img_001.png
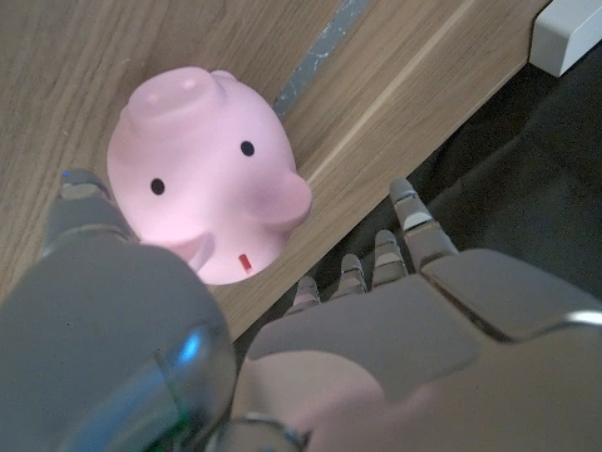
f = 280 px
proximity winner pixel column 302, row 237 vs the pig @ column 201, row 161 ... the pig @ column 201, row 161
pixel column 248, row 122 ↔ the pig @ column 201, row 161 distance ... 3.4 cm
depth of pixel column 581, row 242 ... 30.5 cm
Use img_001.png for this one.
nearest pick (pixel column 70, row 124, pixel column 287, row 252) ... pixel column 70, row 124
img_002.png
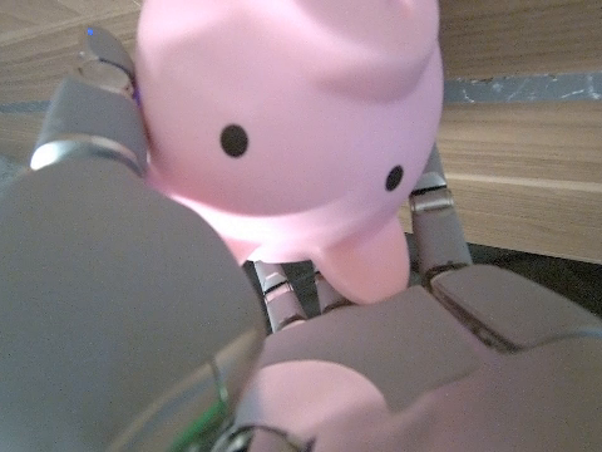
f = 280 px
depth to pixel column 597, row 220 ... 20.7 cm
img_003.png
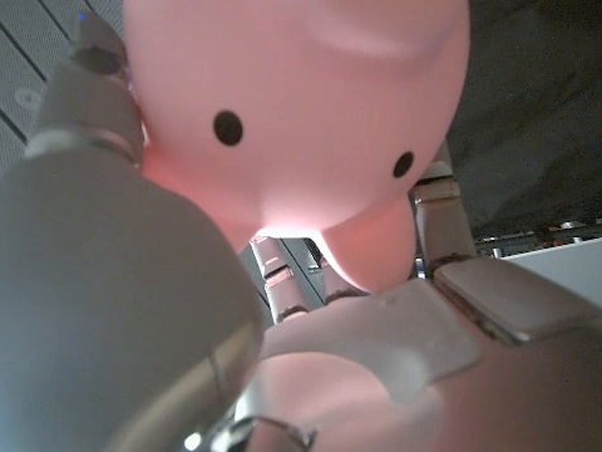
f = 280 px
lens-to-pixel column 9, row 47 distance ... 58.8 cm
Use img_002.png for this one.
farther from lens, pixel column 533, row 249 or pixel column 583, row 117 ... pixel column 533, row 249
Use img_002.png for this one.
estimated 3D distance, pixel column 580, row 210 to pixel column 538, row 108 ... 11.0 cm
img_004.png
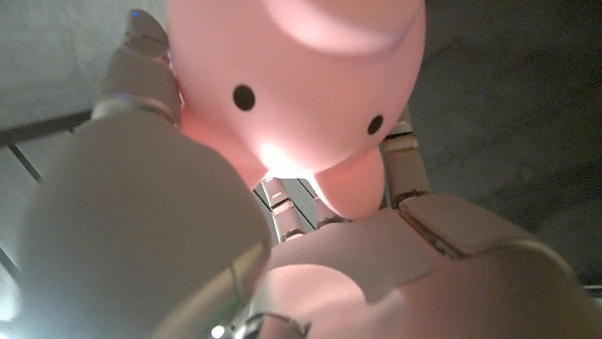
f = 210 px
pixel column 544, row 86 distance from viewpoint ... 38.7 cm
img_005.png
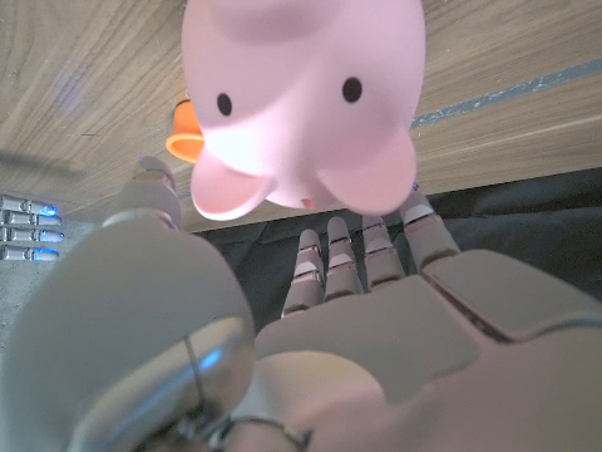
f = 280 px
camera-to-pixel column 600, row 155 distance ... 37.2 cm
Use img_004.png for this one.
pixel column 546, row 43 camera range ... 36.4 cm
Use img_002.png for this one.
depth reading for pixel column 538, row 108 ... 14.3 cm
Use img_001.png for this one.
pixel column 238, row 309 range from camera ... 48.7 cm
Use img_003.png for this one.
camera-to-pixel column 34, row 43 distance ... 60.9 cm
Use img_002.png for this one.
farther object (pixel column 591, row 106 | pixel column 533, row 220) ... pixel column 533, row 220
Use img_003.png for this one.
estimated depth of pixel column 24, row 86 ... 59.8 cm
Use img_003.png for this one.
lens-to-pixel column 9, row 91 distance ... 58.6 cm
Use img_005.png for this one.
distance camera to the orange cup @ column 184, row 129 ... 26.8 cm
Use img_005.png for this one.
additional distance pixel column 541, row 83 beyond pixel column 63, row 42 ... 4.7 cm
